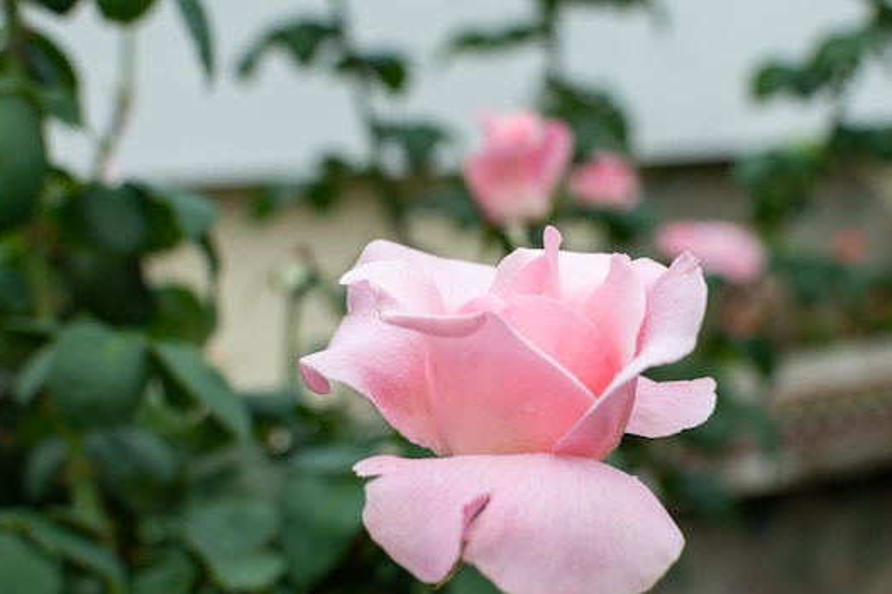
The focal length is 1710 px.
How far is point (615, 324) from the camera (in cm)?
42.3
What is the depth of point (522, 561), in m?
0.386
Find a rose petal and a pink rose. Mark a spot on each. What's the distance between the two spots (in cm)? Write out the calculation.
Rose petal: pixel (522, 525), depth: about 38.9 cm
Pink rose: pixel (518, 412), depth: about 41.2 cm
Gap across the image: about 2.5 cm
Depth gap = 41.2 - 38.9 = 2.3 cm
Straight-line distance = sqrt(gap across the image^2 + depth gap^2) = sqrt(2.5^2 + 2.3^2) = 3.4 cm
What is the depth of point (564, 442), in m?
0.408
